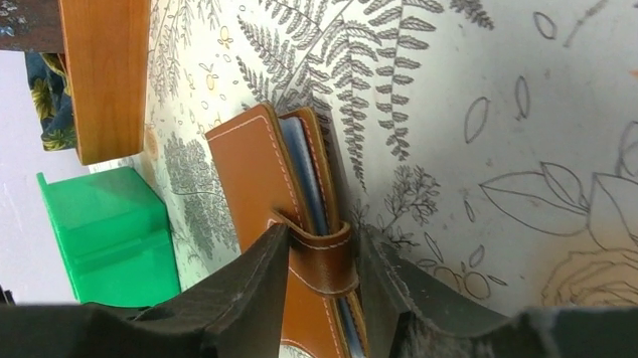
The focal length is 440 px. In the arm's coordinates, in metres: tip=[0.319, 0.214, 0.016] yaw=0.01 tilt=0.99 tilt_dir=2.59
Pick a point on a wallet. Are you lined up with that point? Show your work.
Wallet: pixel (267, 147)
Spot straight below the gripper: (323, 235)
Offset right in the image ≈ -0.027 m
Offset up in the image ≈ 0.025 m
Image right, in the arm's axes = (cos(yaw), sin(yaw)) = (cos(0.01), sin(0.01)) = (1.000, 0.010)
Image up, in the arm's axes = (-sin(yaw), cos(yaw)) = (-0.010, 1.000)
Move = offset right · image right + offset up · image up = -0.027 · (1.000, 0.010) + 0.025 · (-0.010, 1.000) = (-0.027, 0.025) m
Target = tip + move = (0.319, 0.214) + (-0.027, 0.025) = (0.292, 0.239) m
Distance to move = √((-0.027)² + 0.025²) = 0.037 m
Lined up (within 0.02 m)? 0.037 ≥ 0.02, so no
